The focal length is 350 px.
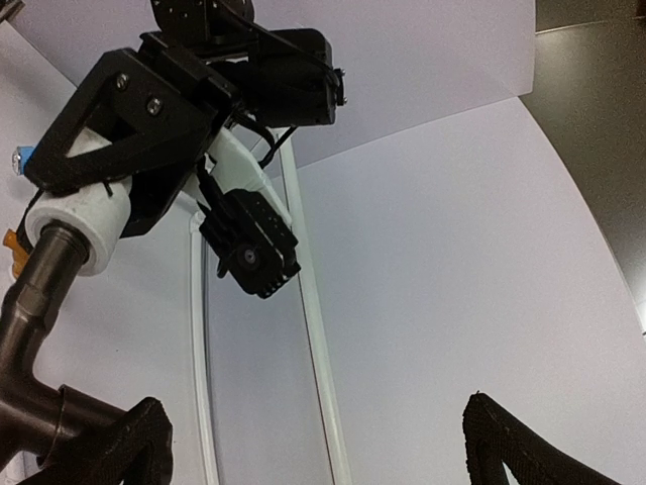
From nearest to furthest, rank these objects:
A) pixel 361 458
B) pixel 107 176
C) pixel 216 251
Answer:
pixel 107 176 < pixel 216 251 < pixel 361 458

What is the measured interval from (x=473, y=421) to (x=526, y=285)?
0.631m

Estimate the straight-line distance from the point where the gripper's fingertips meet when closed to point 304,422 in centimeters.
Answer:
62.7

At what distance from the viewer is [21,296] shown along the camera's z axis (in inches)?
3.14

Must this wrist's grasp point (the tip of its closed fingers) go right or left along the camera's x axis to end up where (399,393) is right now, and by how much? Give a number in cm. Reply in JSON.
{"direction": "right", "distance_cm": 15.7}

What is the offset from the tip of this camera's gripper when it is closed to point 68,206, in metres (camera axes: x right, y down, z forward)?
(-0.087, -0.064, 0.004)

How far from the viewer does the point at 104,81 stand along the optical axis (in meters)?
0.121

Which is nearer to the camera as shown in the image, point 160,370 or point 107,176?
point 107,176

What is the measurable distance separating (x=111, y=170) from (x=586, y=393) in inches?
28.98

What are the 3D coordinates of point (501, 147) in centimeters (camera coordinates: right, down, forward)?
(45.2, -23.5, 74.3)

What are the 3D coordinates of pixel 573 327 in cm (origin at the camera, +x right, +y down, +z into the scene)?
(49.2, 16.1, 52.3)

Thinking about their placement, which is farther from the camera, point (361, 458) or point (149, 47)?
point (361, 458)

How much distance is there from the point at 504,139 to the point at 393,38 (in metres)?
0.368

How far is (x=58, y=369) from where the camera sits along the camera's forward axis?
1.284 ft

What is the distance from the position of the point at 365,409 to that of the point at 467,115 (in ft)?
2.466

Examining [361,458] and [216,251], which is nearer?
[216,251]

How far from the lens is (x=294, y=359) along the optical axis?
706mm

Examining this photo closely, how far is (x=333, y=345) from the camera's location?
700 mm

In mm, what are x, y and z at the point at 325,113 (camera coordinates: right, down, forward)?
(7, -85, 218)

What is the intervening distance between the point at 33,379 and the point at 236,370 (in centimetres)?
71.8

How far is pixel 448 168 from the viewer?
0.774 m

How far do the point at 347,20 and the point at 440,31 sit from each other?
0.677 ft

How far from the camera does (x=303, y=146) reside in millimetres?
876

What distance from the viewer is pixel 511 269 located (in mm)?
622

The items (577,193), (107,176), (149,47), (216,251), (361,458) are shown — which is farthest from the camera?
(577,193)

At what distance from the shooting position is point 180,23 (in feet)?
0.630

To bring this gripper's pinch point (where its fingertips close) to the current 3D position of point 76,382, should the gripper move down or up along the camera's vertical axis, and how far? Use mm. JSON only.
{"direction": "down", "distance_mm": 160}
